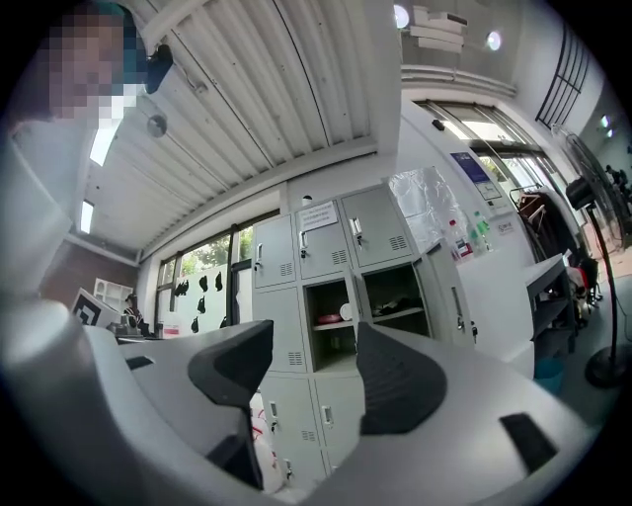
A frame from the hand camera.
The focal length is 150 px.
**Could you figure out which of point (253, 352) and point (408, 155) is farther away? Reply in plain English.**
Probably point (408, 155).

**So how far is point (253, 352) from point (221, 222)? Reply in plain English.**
Straight line: 2.44 m.

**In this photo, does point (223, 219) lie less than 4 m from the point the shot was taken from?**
yes

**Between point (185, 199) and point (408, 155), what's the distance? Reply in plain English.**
Around 3.07 m.

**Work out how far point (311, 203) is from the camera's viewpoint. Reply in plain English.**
Point (311, 203) sits about 0.90 m away.

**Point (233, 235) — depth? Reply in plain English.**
Roughly 2.03 m.

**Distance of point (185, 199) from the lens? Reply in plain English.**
I'd say 1.79 m.

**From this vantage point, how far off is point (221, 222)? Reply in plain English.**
2.02 m or so.

